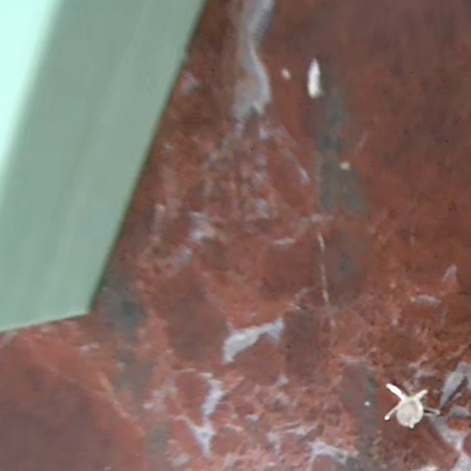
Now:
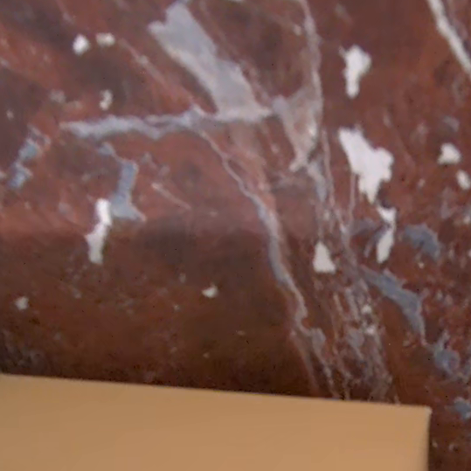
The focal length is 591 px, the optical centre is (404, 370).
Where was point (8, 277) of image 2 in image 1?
out of view
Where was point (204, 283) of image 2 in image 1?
out of view
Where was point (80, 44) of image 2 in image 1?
out of view
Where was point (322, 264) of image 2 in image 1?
out of view
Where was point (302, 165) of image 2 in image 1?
out of view
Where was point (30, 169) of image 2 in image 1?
out of view
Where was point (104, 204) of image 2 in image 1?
out of view
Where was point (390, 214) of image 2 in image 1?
out of view
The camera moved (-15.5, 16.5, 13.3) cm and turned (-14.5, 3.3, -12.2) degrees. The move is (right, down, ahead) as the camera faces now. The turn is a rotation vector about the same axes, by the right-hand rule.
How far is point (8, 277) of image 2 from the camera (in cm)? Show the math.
Same point in image 1: out of view, so can't triangulate
Depth by eye ~ 10.0 cm
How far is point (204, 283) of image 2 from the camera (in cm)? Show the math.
Same point in image 1: out of view, so can't triangulate
Depth by eye ~ 9.7 cm
